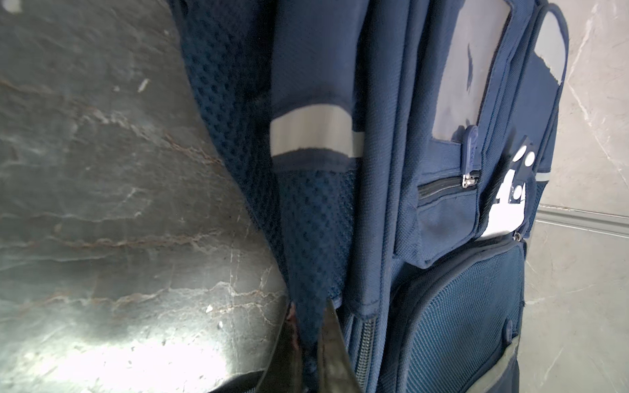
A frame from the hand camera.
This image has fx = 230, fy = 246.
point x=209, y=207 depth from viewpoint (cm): 10
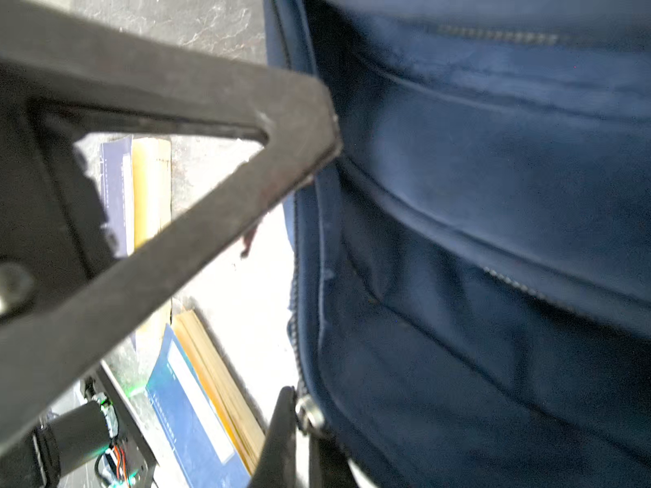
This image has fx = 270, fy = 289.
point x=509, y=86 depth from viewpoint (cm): 6
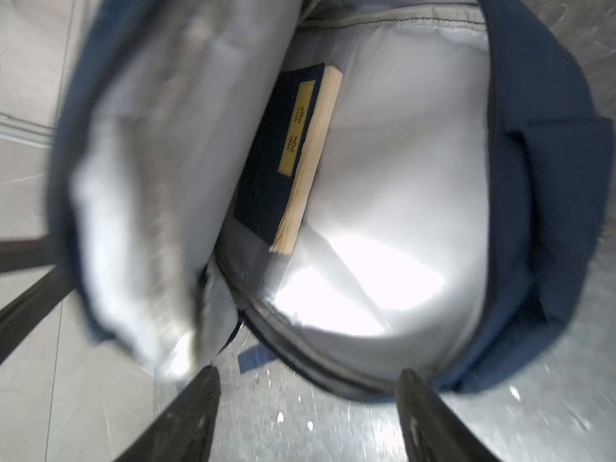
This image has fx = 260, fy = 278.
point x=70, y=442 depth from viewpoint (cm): 60
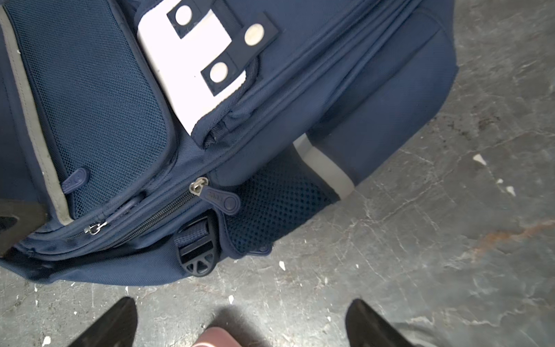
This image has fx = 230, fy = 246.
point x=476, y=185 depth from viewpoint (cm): 18
